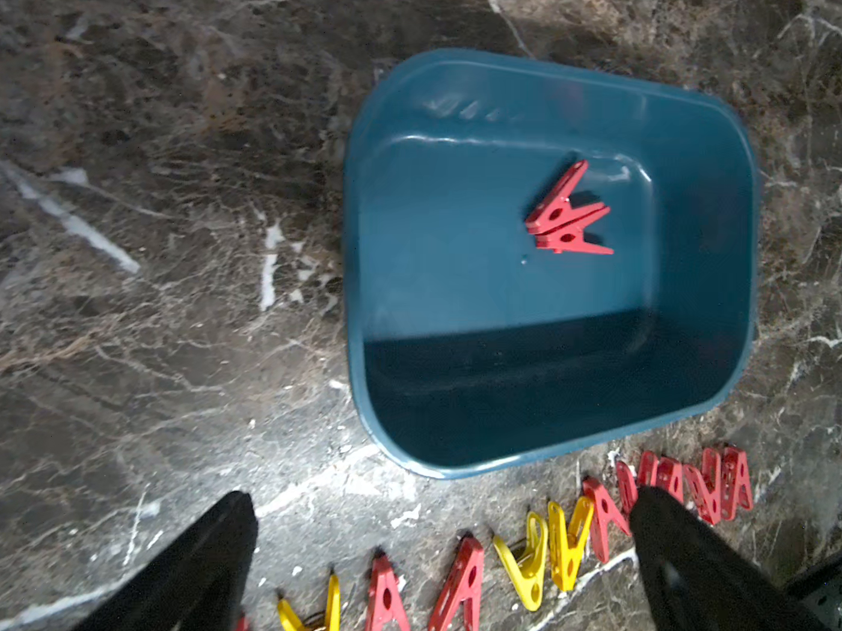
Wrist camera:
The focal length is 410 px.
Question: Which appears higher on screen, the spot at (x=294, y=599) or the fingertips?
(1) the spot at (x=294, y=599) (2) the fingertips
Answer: (2)

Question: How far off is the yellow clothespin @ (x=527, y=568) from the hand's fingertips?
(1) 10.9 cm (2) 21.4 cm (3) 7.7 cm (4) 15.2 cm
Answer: (2)

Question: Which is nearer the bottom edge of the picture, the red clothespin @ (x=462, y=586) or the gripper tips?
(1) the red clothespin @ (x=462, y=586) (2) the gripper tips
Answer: (1)

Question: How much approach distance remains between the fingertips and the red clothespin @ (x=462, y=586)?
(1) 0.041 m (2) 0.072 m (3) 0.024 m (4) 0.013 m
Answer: (2)

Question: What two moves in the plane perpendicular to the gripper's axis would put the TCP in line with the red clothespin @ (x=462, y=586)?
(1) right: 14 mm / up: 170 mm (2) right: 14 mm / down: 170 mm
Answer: (2)

